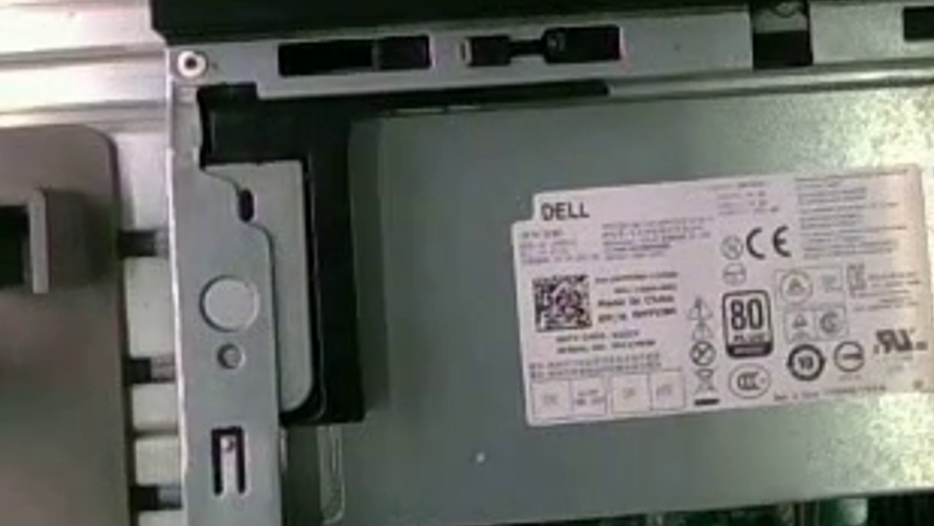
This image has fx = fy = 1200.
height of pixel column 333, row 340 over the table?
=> ~168 millimeters
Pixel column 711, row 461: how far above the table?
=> ~155 millimeters
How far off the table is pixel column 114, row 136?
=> ~0 millimeters
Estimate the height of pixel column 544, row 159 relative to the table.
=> ~157 millimeters
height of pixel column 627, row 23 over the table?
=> ~167 millimeters
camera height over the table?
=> ~376 millimeters
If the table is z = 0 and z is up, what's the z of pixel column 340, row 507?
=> ~155 millimeters
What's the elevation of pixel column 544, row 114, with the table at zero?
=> ~157 millimeters
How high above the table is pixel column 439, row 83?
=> ~166 millimeters
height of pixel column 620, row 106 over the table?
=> ~157 millimeters
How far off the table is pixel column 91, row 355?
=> ~0 millimeters
